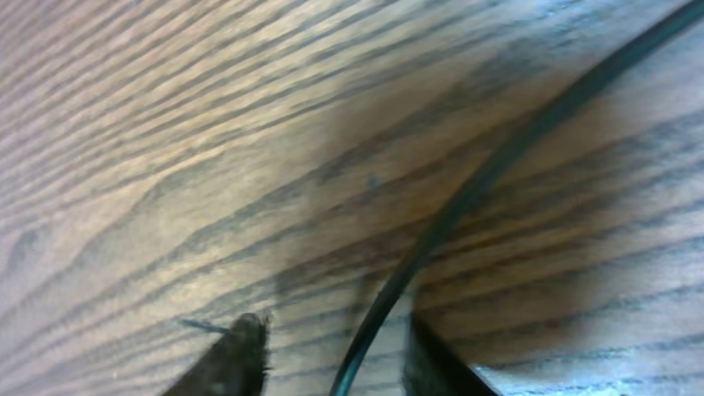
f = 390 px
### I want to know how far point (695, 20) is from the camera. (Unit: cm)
roughly 6.8 cm

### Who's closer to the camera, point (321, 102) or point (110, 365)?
point (321, 102)

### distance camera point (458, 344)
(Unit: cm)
roughly 9.7 cm

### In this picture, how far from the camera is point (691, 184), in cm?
roughly 7.3 cm

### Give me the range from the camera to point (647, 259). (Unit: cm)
roughly 7.9 cm

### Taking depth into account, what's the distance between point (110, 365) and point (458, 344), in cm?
roughly 13.5 cm

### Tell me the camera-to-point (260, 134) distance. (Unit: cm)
roughly 10.2 cm

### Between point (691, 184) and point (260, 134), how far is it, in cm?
roughly 9.4 cm

